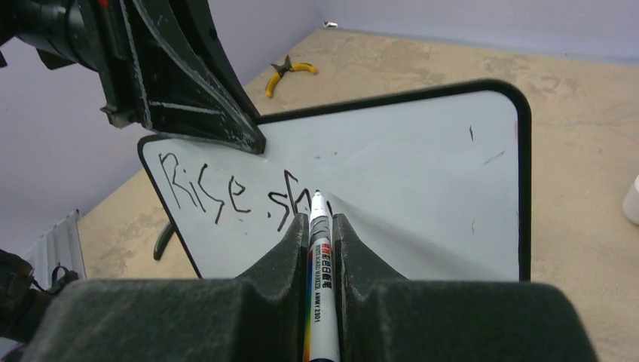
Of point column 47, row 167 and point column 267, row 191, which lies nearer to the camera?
point column 267, row 191

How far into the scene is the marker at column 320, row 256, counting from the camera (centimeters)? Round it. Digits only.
12

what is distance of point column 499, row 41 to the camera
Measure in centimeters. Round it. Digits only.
53

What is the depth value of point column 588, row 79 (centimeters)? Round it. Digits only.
40

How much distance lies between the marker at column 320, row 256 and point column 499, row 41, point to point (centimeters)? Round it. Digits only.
57

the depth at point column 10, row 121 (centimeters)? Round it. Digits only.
57

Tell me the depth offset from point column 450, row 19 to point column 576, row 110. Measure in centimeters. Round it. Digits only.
-20

